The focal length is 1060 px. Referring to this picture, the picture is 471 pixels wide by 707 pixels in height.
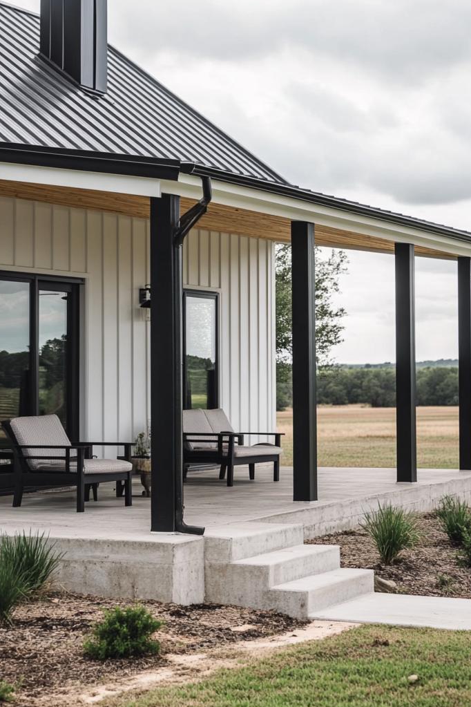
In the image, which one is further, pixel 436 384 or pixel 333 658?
pixel 436 384

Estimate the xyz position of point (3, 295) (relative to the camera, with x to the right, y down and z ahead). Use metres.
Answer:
(-2.23, -0.56, 10.15)

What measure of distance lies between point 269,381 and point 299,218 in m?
4.97

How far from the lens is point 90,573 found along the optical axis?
279 inches

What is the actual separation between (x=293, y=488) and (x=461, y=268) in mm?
4234

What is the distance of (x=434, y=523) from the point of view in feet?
34.8

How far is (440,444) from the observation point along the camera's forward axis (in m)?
31.4

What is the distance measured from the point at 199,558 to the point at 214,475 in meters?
5.43

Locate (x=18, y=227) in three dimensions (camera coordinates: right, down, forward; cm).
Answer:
(-210, -123, 1022)

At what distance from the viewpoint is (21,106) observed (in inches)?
402

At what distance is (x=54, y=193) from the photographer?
953 cm

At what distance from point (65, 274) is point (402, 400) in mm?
3860

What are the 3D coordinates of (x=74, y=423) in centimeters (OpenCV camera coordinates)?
(-167, 72, 1098)

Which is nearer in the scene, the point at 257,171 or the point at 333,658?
the point at 333,658

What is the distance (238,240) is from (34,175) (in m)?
6.15

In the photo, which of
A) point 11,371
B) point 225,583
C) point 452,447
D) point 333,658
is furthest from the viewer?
point 452,447

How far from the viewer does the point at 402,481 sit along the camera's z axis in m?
11.4

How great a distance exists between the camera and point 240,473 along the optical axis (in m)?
12.8

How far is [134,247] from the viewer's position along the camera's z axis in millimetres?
11702

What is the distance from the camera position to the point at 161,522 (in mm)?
7353

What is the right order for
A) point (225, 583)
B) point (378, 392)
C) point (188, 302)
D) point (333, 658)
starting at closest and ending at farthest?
point (333, 658)
point (225, 583)
point (188, 302)
point (378, 392)

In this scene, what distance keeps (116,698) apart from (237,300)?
876cm
